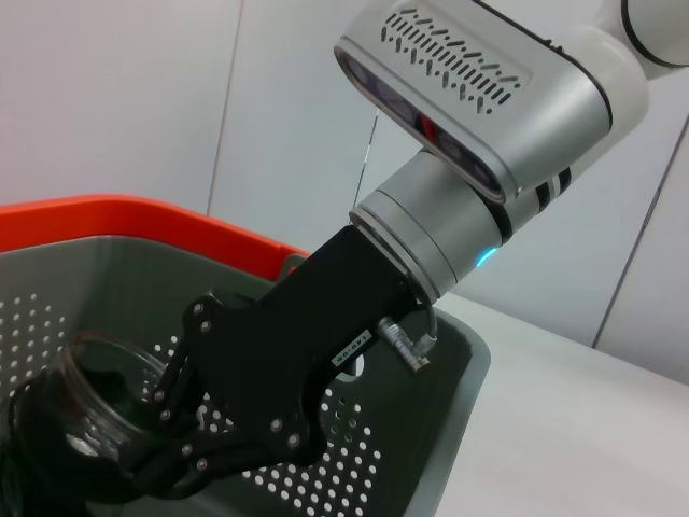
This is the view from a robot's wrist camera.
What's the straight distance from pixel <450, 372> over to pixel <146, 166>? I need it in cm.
approx 32.1 cm

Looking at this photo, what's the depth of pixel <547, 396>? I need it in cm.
The depth is 72.0 cm.

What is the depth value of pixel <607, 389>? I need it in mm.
It's about 778 mm away.

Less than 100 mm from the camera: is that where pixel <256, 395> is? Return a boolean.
False

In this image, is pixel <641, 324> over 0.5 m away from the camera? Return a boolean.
True

